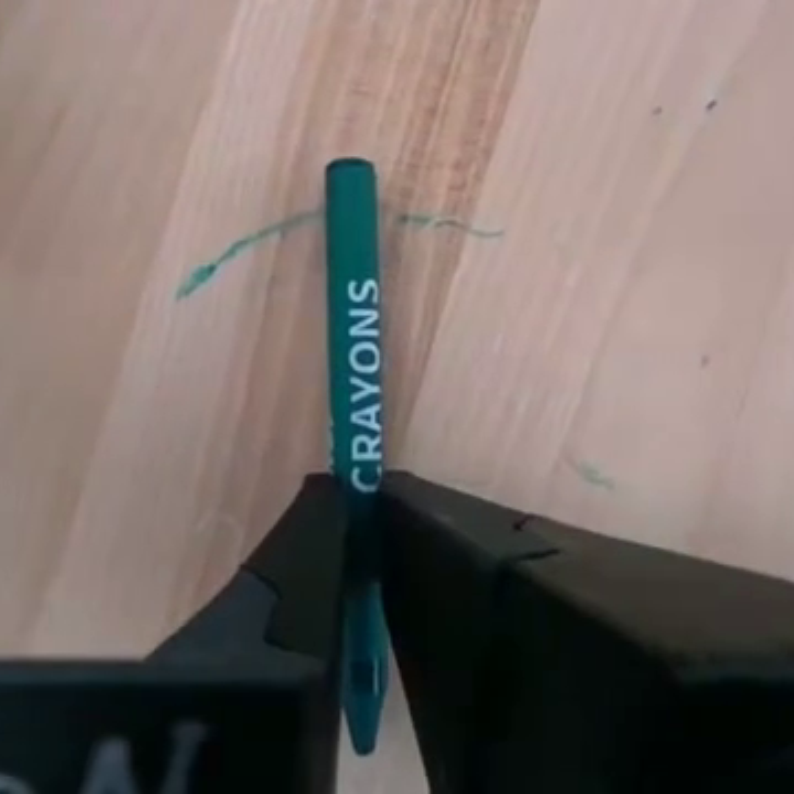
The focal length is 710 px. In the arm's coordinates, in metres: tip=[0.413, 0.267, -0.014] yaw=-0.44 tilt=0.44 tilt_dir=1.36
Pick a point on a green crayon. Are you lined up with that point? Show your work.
Green crayon: at (353, 331)
Going straight down, the gripper lands at: (368, 515)
Error right in the picture ≈ -0.002 m
Error up in the picture ≈ 0.027 m
Picture right, in the arm's axes = (cos(yaw), sin(yaw)) = (cos(-0.44), sin(-0.44)) = (0.905, -0.426)
Picture up, in the arm's axes = (-sin(yaw), cos(yaw)) = (0.426, 0.905)
Move = error right · picture right + error up · picture up = -0.002 · (0.905, -0.426) + 0.027 · (0.426, 0.905) = (0.010, 0.025) m
Target = tip + move = (0.413, 0.267) + (0.010, 0.025) = (0.423, 0.292) m
Length of the move = √(0.010² + 0.025²) = 0.027 m
Lined up (within 0.02 m)? 0.027 ≥ 0.02, so no
